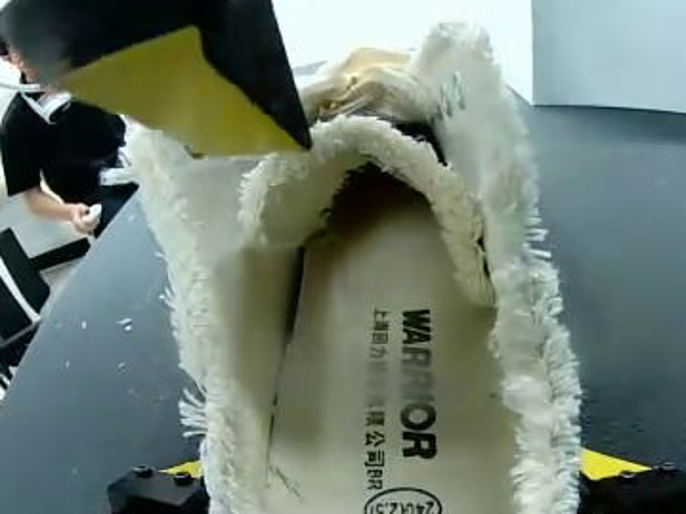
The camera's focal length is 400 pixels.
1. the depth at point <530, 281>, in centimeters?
6.8 centimeters
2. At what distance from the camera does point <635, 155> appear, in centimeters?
22.4 centimeters
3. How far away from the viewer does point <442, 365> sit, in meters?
0.096 meters
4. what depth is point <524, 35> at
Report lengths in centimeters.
30.3 centimeters
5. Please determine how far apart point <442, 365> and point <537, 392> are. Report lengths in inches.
1.4 inches
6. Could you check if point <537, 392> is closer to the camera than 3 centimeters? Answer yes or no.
no
